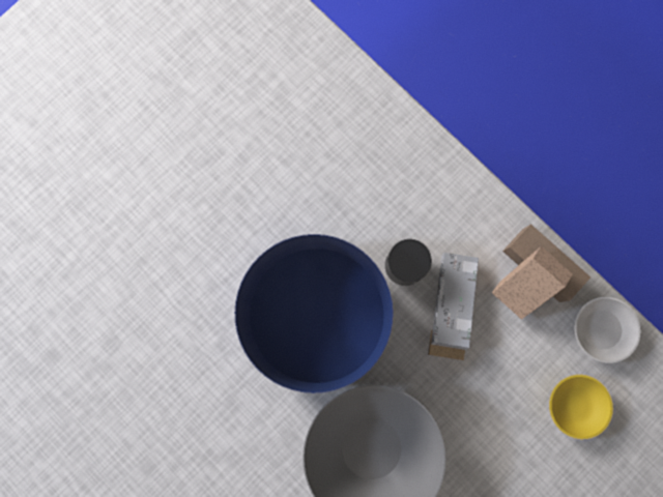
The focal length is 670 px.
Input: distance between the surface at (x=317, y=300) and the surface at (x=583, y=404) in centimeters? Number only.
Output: 35.2
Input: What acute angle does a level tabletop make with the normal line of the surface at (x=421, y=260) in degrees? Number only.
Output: 90
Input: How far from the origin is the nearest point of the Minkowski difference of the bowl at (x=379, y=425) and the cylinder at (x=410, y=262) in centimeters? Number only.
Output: 12.3
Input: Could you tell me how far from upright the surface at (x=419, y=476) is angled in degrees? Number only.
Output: 38
